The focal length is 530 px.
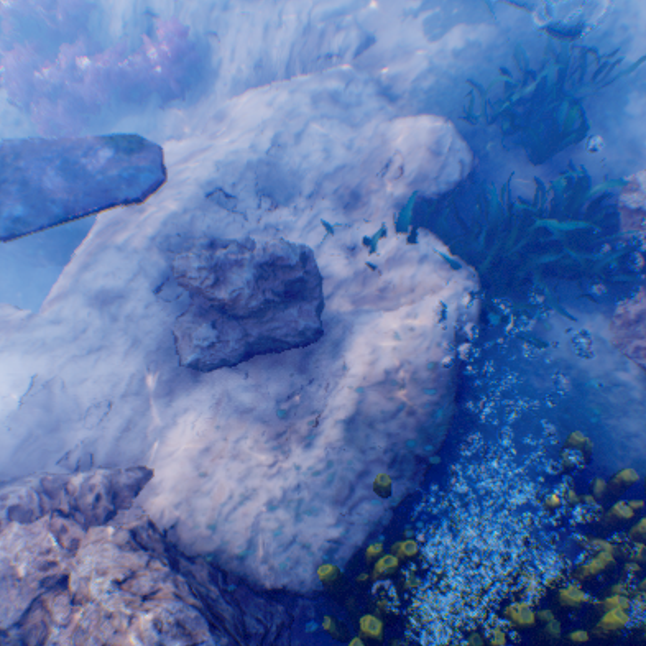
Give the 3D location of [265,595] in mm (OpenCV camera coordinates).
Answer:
(-462, 2184, 3915)

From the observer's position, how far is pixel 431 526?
180 inches

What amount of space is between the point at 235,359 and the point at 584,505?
3348mm

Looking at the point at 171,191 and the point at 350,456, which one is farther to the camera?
the point at 171,191

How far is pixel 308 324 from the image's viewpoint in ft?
17.1

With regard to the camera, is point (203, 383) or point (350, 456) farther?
point (203, 383)

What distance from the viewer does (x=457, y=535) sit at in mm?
4502

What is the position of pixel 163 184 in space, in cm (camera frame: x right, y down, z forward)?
(-216, -179, 720)

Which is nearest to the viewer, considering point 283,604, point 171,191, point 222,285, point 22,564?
point 22,564

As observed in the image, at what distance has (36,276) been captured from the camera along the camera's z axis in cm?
1371

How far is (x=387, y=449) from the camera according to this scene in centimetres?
446

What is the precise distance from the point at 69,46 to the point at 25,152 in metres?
8.72

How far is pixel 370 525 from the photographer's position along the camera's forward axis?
4.17 m

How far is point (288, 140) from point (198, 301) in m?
3.39

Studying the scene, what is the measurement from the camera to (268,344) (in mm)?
5213

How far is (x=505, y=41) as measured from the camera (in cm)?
883

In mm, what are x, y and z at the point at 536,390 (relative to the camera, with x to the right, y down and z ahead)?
(2189, 737, 5589)

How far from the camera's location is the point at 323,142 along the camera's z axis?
805 centimetres

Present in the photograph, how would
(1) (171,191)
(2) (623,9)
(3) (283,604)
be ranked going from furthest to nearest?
(2) (623,9)
(1) (171,191)
(3) (283,604)

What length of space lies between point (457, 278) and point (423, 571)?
3148 millimetres

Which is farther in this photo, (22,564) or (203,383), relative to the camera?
(203,383)

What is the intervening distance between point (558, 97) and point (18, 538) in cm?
801

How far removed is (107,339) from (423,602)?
4.11 meters
